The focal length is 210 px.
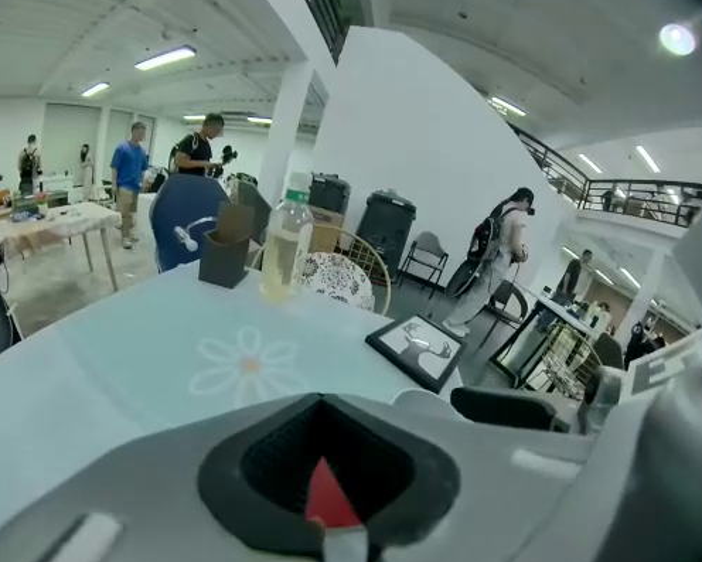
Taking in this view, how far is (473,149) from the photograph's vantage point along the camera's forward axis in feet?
8.266

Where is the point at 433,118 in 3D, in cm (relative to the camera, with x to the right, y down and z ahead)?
(116.5, -216.3, 244.9)

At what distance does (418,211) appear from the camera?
111.67 inches

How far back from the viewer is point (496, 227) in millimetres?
1642

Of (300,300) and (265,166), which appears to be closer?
(300,300)

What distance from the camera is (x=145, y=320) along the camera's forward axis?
0.729ft

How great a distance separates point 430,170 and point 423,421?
3195 millimetres

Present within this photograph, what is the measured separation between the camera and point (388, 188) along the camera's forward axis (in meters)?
2.785

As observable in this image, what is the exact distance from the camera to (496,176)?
2.592m

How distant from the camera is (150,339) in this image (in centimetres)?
20.3

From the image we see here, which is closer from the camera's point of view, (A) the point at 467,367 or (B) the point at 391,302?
(A) the point at 467,367

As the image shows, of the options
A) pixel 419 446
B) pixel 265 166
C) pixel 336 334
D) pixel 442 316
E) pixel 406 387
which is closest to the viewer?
pixel 419 446

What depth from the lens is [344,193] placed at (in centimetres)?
234.3

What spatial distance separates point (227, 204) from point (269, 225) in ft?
0.411

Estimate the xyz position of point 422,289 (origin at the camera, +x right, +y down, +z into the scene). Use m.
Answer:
(1.008, 0.116, 2.991)

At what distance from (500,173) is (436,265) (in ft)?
5.255

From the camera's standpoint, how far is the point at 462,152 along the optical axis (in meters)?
2.551

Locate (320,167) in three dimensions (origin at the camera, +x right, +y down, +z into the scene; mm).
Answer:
(-389, -1586, 2769)

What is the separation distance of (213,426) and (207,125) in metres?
2.543

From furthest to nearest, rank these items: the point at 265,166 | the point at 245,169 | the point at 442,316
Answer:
the point at 245,169 > the point at 442,316 > the point at 265,166

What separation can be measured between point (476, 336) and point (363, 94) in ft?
11.065

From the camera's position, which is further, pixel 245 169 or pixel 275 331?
pixel 245 169

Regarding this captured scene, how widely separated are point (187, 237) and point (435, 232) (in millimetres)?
2884
